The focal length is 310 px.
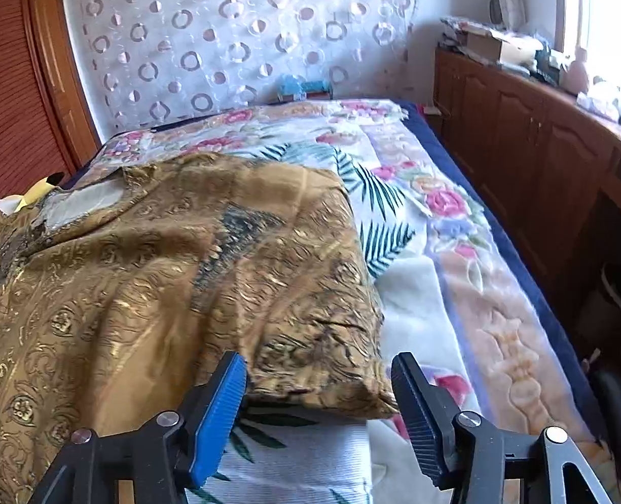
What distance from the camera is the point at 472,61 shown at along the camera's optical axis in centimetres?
128.0

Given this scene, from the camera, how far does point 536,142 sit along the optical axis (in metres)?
0.963

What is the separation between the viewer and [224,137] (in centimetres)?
114.8

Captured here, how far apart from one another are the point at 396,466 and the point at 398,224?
29.4cm

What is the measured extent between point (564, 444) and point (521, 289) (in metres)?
0.536

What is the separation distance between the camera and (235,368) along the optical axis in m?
0.101

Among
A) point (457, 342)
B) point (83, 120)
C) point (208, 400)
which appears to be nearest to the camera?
point (208, 400)

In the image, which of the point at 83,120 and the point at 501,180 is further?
the point at 83,120

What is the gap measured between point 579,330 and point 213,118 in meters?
1.766

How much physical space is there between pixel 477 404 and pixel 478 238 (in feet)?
1.227

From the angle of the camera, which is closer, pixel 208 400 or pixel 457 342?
pixel 208 400

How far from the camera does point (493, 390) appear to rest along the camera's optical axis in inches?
13.77

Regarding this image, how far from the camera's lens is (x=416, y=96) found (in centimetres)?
186.3

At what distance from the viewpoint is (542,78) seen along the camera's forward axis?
1.004 meters

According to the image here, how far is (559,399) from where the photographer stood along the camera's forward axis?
31.2cm

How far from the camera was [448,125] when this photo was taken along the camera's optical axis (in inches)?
67.73

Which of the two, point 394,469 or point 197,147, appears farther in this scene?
point 197,147

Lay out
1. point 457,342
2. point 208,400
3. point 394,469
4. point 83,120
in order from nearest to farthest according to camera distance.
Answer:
point 208,400 → point 394,469 → point 457,342 → point 83,120

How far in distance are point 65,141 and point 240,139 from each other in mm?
876

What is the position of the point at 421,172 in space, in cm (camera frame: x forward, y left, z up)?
(82.8, -30.7, 22.8)

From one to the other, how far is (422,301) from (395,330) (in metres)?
0.076

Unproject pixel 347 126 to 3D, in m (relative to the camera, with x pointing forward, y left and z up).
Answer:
(1.115, -0.136, 0.476)

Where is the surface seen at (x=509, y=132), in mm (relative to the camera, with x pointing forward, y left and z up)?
(1134, -879, 561)
